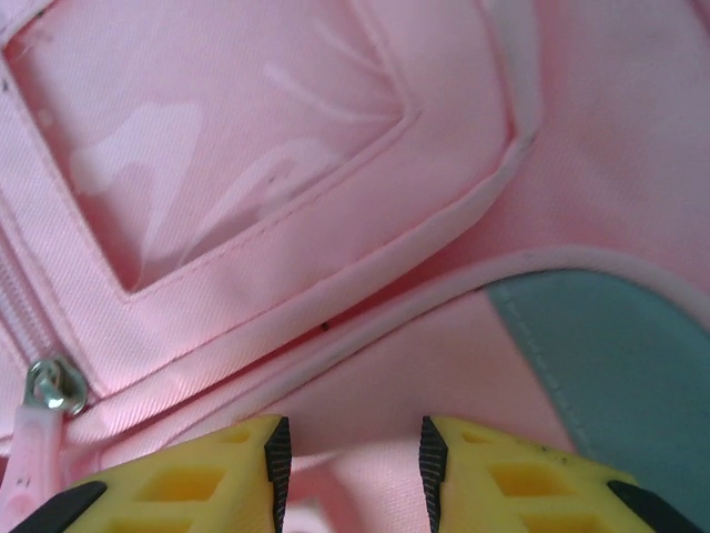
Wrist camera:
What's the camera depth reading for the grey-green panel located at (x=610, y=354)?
94 millimetres
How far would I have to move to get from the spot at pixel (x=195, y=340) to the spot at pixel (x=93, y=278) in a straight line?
29 millimetres
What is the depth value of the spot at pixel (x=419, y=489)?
96 millimetres
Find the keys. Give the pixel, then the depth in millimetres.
I don't see the keys anywhere in the frame.
